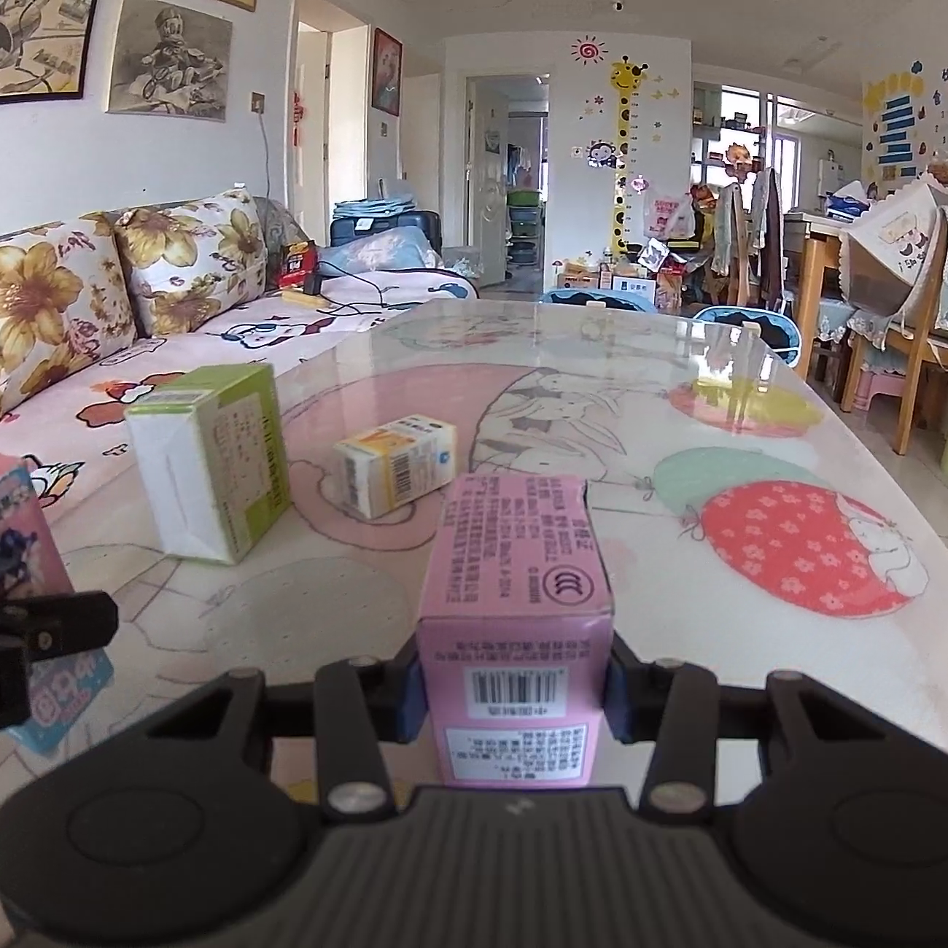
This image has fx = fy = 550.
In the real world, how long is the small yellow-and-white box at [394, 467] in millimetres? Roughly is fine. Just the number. 65
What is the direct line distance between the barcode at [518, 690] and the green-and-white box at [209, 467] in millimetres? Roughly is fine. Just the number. 165
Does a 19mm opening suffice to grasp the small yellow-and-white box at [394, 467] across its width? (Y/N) N
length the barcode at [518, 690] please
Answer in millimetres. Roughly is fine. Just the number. 21
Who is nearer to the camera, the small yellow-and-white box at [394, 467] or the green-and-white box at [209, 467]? green-and-white box
